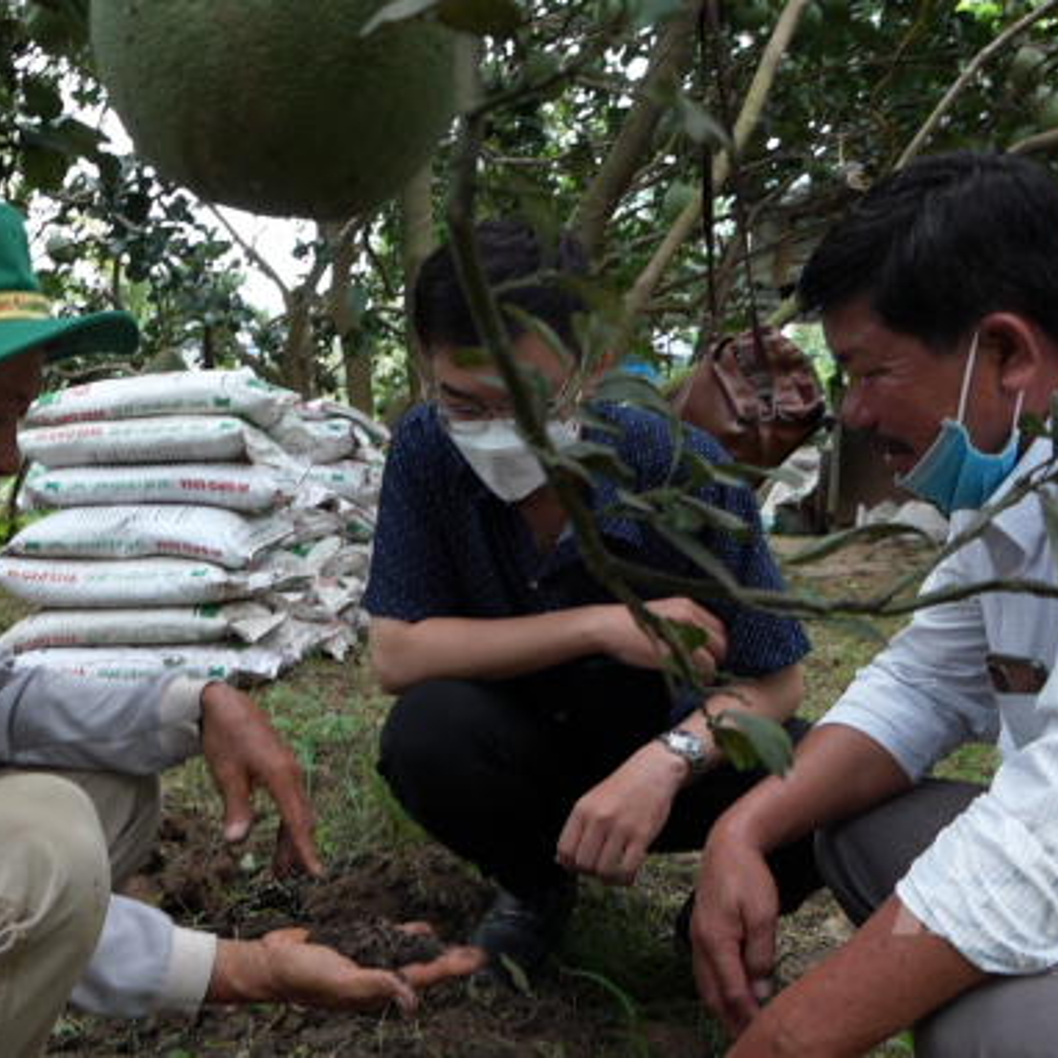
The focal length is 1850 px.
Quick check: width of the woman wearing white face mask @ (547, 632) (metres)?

0.48 meters or so.

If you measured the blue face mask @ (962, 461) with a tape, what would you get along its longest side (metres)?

I'd guess 0.17 meters.

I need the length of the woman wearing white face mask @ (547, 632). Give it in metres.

I'd say 0.87 meters.

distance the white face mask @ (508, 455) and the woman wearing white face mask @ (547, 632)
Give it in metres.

Estimated: 0.20 meters.

